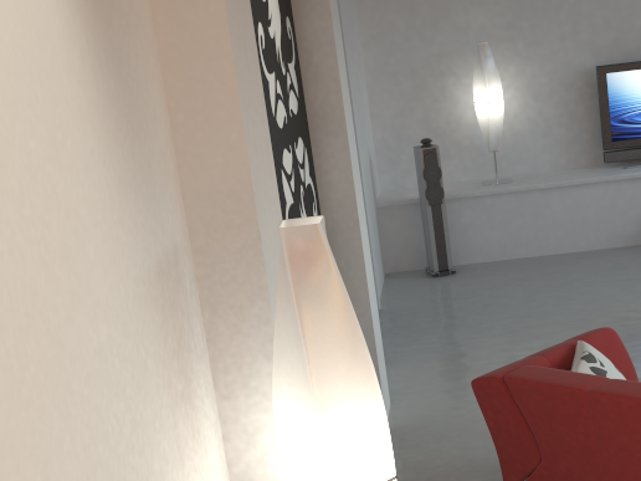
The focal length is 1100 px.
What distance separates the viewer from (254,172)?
3.13 m

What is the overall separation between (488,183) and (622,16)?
192cm

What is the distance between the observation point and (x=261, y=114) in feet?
11.0

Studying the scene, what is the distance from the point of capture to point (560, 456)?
4.50 meters

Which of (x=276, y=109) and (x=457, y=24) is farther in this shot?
(x=457, y=24)

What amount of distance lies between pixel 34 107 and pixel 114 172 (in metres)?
0.45

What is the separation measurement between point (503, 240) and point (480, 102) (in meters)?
1.23

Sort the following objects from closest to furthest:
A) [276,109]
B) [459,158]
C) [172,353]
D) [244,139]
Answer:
[172,353]
[244,139]
[276,109]
[459,158]

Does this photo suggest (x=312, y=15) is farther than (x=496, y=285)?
No

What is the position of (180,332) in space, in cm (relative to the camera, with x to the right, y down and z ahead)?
(-36, 24, 294)

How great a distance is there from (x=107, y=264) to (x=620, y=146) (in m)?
7.94

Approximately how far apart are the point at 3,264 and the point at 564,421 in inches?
118

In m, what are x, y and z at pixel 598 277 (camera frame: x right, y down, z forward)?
(2.21, 0.30, 8.62)

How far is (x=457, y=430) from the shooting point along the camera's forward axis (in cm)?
598

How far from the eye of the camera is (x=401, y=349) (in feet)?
24.7

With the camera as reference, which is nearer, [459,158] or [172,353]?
[172,353]

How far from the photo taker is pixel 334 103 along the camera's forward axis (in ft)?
19.1

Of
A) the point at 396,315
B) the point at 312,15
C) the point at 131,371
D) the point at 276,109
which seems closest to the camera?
the point at 131,371

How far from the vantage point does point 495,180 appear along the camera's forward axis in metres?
9.87

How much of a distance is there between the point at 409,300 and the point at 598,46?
119 inches

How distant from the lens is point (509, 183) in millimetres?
9662

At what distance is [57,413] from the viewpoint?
81.3 inches

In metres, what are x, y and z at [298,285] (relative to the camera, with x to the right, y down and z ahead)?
(-0.05, 0.11, 2.81)
